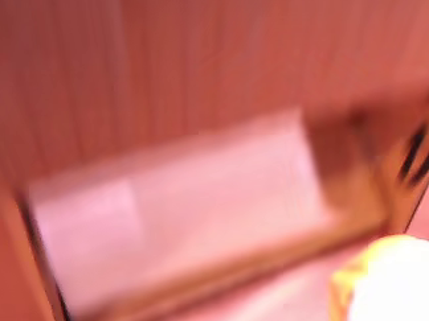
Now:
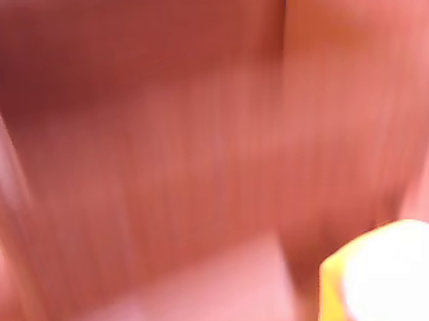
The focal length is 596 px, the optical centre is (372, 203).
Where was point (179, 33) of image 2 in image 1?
out of view
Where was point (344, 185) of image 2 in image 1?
[412, 45]
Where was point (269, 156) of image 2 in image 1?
out of view
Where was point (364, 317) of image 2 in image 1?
moved
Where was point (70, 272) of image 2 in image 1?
[34, 105]
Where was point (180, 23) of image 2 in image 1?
out of view
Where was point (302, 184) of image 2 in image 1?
[362, 30]
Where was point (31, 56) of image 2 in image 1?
out of view
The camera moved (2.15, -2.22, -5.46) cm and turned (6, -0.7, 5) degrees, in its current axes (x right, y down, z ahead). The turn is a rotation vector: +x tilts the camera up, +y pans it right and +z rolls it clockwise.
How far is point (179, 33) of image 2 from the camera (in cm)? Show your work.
In image 1: out of view, so can't triangulate
Estimated depth ≈ 27.0 cm
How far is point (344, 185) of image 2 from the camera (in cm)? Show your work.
In image 1: (412, 45)
Lens distortion: small
With the camera's turn undone = (412, 45) rotated by (-6, 0.7, -5) degrees = (407, 107)
Parallax in y = 107 - 185 = -78 px
Pixels from centre = 107 - 203 = -96 px
Depth = (focal length × move down - pixels from centre × move ahead) / parallax = (596 × (-2.22) - (-96) × (-5.46)) / (-78) = (-1323.12 - 524.16) / (-78) = -1847.28 / (-78) = 23.7 cm
